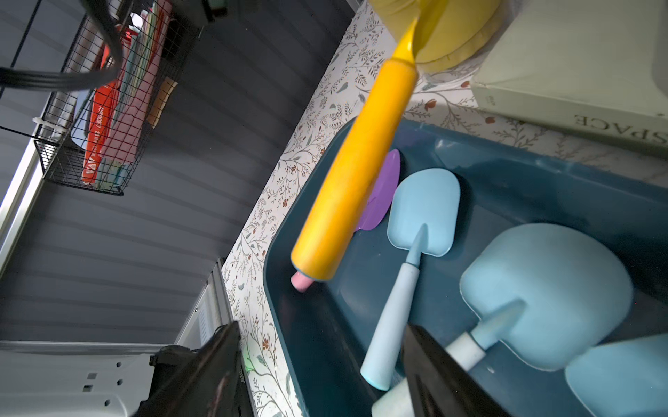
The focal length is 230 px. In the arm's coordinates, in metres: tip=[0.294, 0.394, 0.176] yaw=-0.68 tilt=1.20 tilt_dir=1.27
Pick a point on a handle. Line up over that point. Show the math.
Handle: at (381, 357)
Spot straight below the gripper: (460, 355)
Offset right in the picture: about -0.058 m
Offset up in the picture: about 0.000 m
Picture right, in the arm's axes = (cos(yaw), sin(yaw)) = (cos(-0.68), sin(-0.68)) = (0.778, -0.629)
Picture up, in the arm's axes = (-sin(yaw), cos(yaw)) = (0.629, 0.778)
Move = offset right * picture right + offset up * picture up = -0.058 * (0.778, -0.629) + 0.000 * (0.629, 0.778) = (-0.045, 0.036) m
Target = tip + move = (0.294, 0.394) + (-0.045, 0.036) = (0.249, 0.430) m
Length of the move = sqrt((-0.045)^2 + 0.036^2) = 0.058 m
Lined up before the move (within 0.02 m)? 0.058 >= 0.02, so no
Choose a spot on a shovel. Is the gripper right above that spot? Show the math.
Shovel: at (425, 202)
Spot straight below the gripper: (460, 355)
Offset right in the picture: about 0.009 m, ignoring height (the point only appears left of the landing spot because of the viewpoint)
Offset up in the picture: about 0.128 m
Picture right, in the arm's axes = (cos(yaw), sin(yaw)) = (cos(-0.68), sin(-0.68)) = (0.778, -0.629)
Picture up, in the arm's axes = (-sin(yaw), cos(yaw)) = (0.629, 0.778)
Move = offset right * picture right + offset up * picture up = 0.009 * (0.778, -0.629) + 0.128 * (0.629, 0.778) = (0.088, 0.094) m
Target = tip + move = (0.294, 0.394) + (0.088, 0.094) = (0.382, 0.488) m
Length of the move = sqrt(0.088^2 + 0.094^2) = 0.129 m
Lined up (within 0.02 m)? 0.129 >= 0.02, so no
